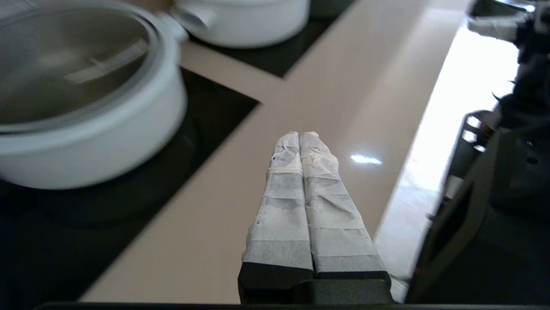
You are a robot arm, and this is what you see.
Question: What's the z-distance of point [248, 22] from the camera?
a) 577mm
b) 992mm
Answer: a

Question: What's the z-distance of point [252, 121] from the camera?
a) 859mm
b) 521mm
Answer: b

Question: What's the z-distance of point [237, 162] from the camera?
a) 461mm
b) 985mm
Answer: a

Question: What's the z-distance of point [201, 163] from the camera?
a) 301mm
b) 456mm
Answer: b

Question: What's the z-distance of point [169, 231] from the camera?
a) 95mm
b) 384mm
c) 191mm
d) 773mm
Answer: b

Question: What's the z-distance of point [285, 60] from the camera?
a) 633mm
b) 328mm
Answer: a

